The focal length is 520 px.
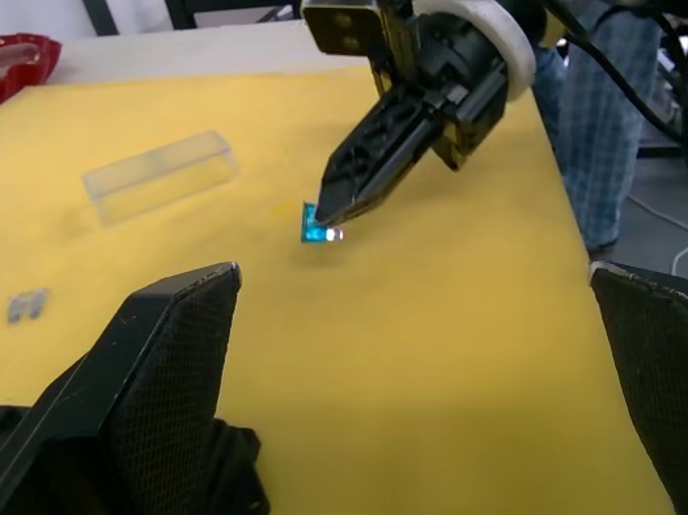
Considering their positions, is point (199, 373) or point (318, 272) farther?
point (318, 272)

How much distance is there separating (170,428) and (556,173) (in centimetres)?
28.8

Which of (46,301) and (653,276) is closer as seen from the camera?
(653,276)

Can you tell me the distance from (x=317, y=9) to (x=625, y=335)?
20.2cm

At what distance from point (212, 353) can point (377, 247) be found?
0.624 ft

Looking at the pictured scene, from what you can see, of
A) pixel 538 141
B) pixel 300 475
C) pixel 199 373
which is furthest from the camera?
pixel 538 141

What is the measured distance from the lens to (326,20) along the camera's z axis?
9.39 inches

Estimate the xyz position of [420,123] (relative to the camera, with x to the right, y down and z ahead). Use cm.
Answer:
(3.4, -5.8, 22.4)

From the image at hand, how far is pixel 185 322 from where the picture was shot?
7.6 cm

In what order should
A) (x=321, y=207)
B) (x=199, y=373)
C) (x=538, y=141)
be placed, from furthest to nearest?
(x=538, y=141) → (x=321, y=207) → (x=199, y=373)

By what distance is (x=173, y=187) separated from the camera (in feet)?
1.124

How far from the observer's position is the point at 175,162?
1.136ft

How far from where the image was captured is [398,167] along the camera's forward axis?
22.6cm

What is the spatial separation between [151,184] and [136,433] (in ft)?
0.987

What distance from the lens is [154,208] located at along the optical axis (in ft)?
1.104

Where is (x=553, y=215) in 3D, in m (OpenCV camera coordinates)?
(0.114, -0.023, 0.274)

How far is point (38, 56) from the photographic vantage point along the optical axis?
600mm

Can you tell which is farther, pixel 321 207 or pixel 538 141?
pixel 538 141

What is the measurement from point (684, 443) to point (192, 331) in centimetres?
7.2

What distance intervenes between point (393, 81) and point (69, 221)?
8.99 inches

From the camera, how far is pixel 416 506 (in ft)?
0.541

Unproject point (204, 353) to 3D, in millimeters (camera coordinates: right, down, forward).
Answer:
(-22, 15, 84)

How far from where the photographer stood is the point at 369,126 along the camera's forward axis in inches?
8.96
